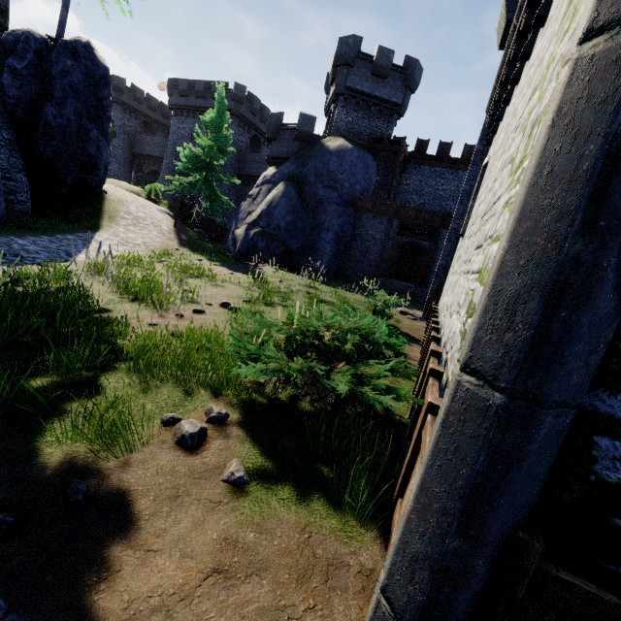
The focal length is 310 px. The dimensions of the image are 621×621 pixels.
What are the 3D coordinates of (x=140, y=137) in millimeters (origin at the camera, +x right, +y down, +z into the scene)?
(-25245, -25677, 46031)

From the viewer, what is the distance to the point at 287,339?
160 inches

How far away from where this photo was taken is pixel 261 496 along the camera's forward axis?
2.68 m

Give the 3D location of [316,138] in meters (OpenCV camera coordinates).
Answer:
(0.50, -13.78, 24.84)

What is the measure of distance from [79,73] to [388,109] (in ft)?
68.3

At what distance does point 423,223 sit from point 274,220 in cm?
988

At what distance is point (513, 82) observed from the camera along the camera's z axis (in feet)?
25.5

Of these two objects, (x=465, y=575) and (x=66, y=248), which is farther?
(x=66, y=248)

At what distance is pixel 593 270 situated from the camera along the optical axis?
43.8 inches

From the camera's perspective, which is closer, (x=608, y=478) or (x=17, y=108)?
(x=608, y=478)

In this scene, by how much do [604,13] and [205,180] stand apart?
26.7 m

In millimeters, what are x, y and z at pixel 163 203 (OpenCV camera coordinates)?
(-13315, -9712, 28125)

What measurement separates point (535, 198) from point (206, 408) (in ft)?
12.0

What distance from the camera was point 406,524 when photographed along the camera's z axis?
5.33 feet

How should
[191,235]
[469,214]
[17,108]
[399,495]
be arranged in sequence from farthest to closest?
[191,235]
[17,108]
[469,214]
[399,495]

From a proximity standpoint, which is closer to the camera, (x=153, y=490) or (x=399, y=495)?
(x=153, y=490)

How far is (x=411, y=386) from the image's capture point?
19.6 feet

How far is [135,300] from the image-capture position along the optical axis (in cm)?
711

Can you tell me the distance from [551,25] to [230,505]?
7568 mm

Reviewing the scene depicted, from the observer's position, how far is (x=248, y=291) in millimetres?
11164

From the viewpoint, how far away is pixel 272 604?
1.92 metres

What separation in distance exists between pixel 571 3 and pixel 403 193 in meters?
25.1

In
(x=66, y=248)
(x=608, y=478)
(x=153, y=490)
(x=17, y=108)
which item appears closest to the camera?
(x=608, y=478)
